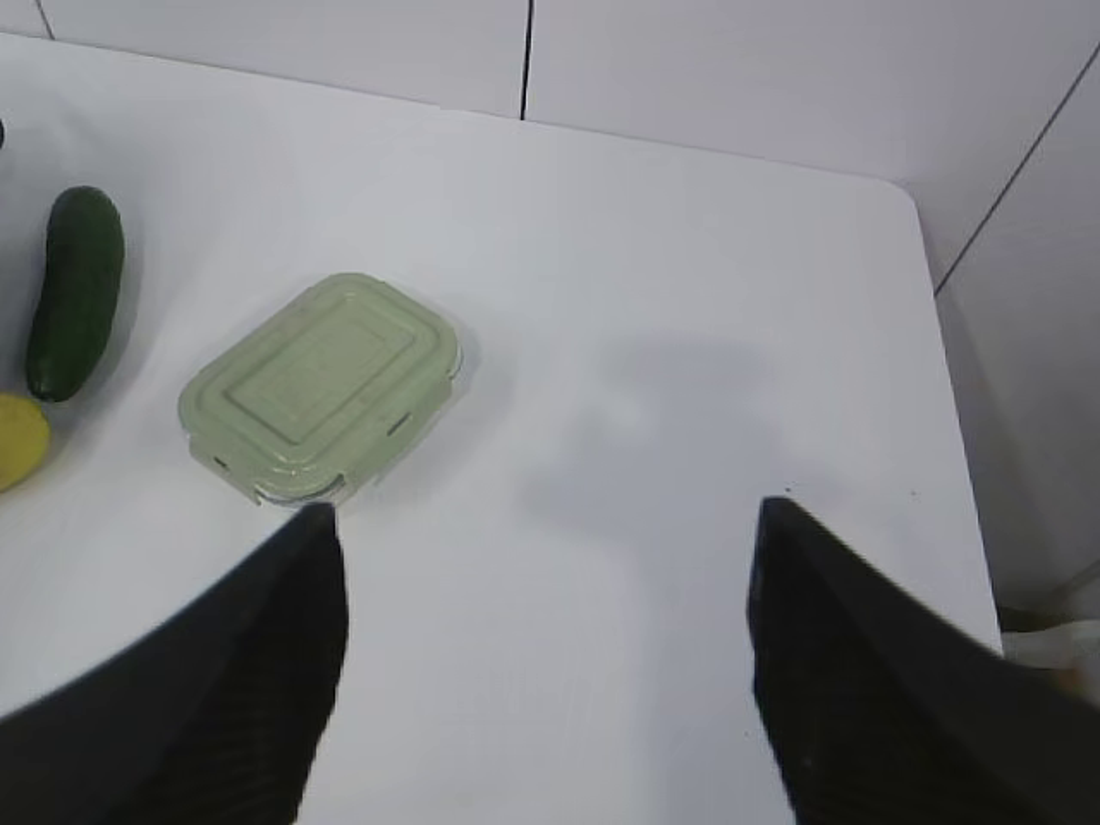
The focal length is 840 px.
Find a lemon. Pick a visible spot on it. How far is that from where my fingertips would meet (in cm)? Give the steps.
Where the fingertips would meet: pixel (545, 558), depth ≈ 12.1 cm
Lemon: pixel (24, 430), depth ≈ 44.8 cm
Forward = object depth − fingertip depth = 44.8 − 12.1 = 32.7 cm
Right of the fingertips ≈ -27.8 cm
Down from the fingertips ≈ 0.0 cm
Total distance = √(forward² + right² + down²) = √(32.7² + (-27.8)² + 0.0²) = 42.9 cm
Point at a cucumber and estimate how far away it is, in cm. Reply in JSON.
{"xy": [86, 244], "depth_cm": 52.2}
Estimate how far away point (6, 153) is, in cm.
62.1
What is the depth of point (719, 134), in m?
0.678
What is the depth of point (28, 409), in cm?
45.4
